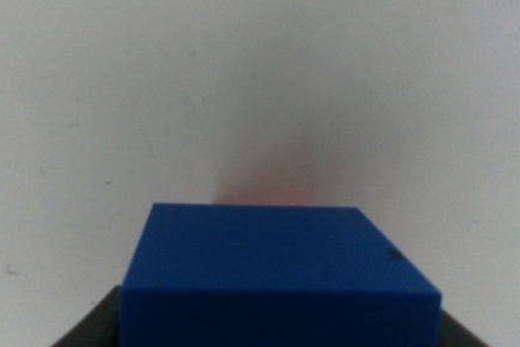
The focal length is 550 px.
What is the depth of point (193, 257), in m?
0.13
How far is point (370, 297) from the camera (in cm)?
10.9
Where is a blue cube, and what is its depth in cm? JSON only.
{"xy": [281, 307], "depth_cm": 10.7}
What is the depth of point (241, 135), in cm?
25.1
